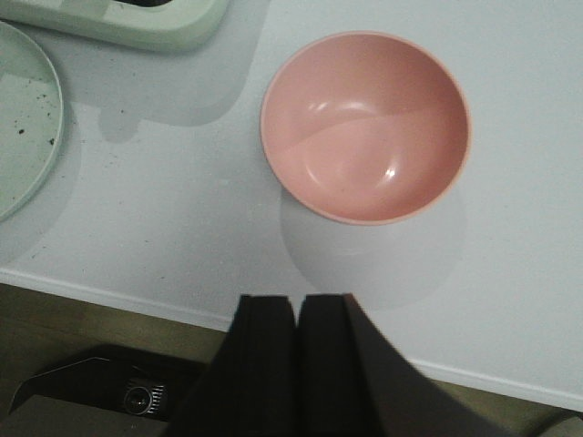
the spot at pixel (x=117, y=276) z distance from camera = 32 cm
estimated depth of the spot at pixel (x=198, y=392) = 8 cm
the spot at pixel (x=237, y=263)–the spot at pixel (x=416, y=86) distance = 18 cm
